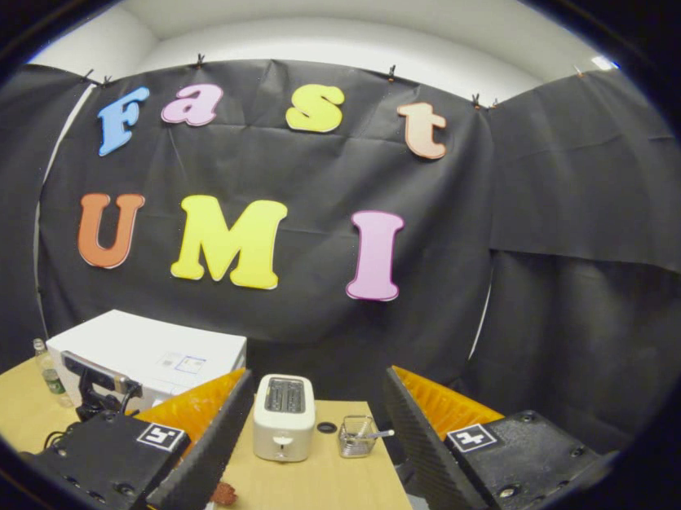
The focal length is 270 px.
<question>Find the toaster and give the pixel.</question>
<answer>column 282, row 416</answer>
